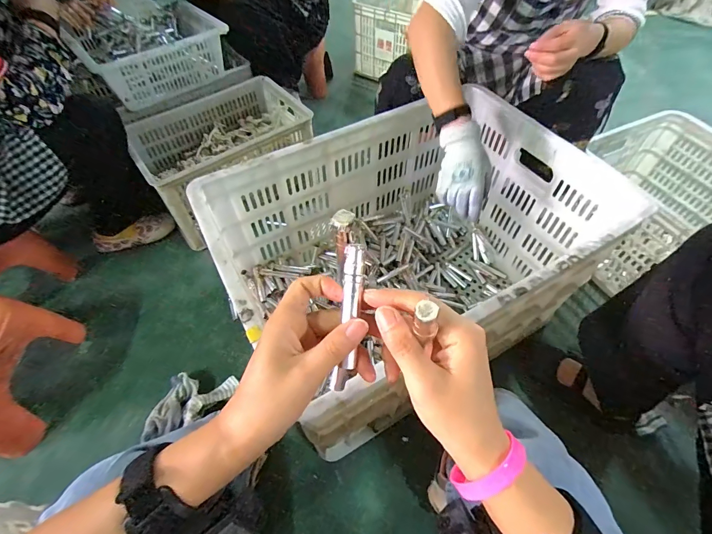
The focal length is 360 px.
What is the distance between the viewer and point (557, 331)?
0.899m

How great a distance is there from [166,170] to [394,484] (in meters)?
1.000

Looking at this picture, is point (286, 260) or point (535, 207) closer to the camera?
point (535, 207)

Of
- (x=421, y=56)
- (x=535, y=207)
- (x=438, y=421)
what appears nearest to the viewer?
(x=438, y=421)

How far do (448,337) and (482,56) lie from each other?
3.009 feet

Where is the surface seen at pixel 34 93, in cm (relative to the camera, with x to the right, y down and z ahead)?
(-61.0, -33.0, 67.6)

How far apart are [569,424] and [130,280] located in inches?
45.40

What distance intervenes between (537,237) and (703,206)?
0.513 meters

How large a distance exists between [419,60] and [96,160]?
3.028 feet

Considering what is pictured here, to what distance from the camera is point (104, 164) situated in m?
1.044

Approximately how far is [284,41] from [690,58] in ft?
6.648

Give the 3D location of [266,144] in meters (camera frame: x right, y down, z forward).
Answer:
(-0.242, -0.331, 0.960)

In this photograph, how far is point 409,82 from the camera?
2.528 ft

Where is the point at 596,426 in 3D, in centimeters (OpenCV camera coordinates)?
(48.9, 32.6, 72.7)

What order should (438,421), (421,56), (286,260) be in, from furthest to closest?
(286,260) → (421,56) → (438,421)

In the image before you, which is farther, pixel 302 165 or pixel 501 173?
pixel 501 173

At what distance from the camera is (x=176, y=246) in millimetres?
1056

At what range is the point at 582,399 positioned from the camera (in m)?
0.748

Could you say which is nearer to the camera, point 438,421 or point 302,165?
point 438,421

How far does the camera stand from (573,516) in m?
0.234

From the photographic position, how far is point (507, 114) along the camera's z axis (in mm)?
752

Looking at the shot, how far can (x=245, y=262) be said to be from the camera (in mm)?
827

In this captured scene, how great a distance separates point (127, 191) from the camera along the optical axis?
1231 mm
